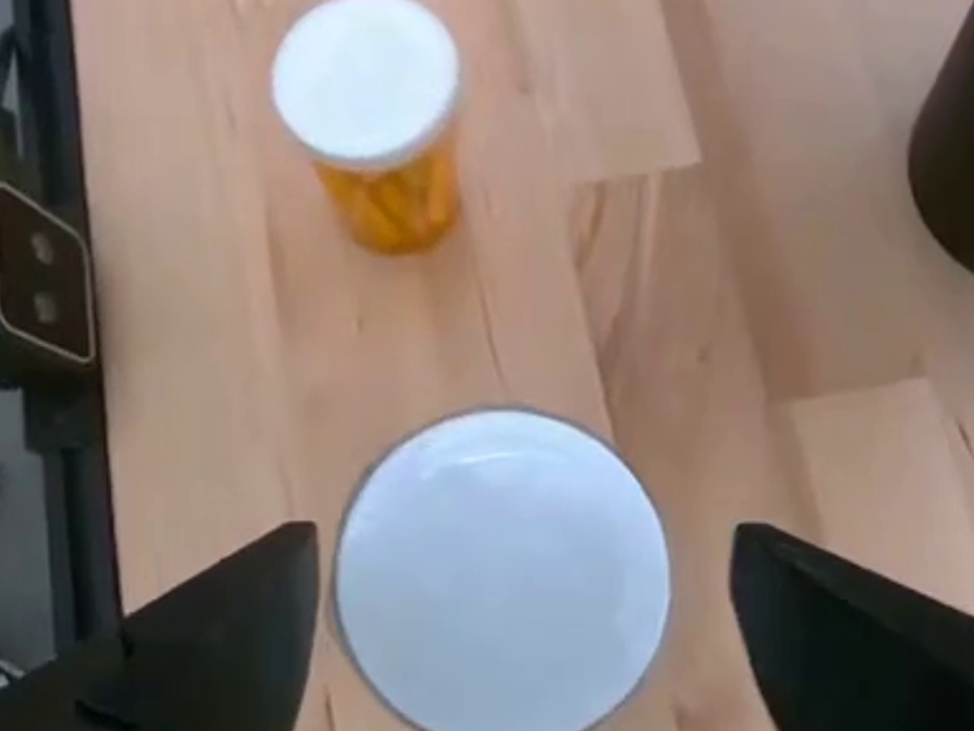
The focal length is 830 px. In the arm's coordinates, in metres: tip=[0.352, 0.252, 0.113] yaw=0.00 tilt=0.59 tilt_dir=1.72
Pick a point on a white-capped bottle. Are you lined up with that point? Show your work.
White-capped bottle: pixel (370, 84)
Where the gripper would land: (538, 555)
Error right in the picture ≈ -0.038 m
Error up in the picture ≈ 0.112 m
Picture right, in the arm's axes = (cos(yaw), sin(yaw)) = (cos(0.00), sin(0.00)) = (1.000, 0.000)
Picture up, in the arm's axes = (-sin(yaw), cos(yaw)) = (0.000, 1.000)
Move = error right · picture right + error up · picture up = -0.038 · (1.000, 0.000) + 0.112 · (0.000, 1.000) = (-0.038, 0.112) m
New position = tip + move = (0.352, 0.252) + (-0.038, 0.112) = (0.314, 0.364) m
Distance to move = √((-0.038)² + 0.112²) = 0.118 m
Lined up (within 0.02 m)? 0.118 ≥ 0.02, so no
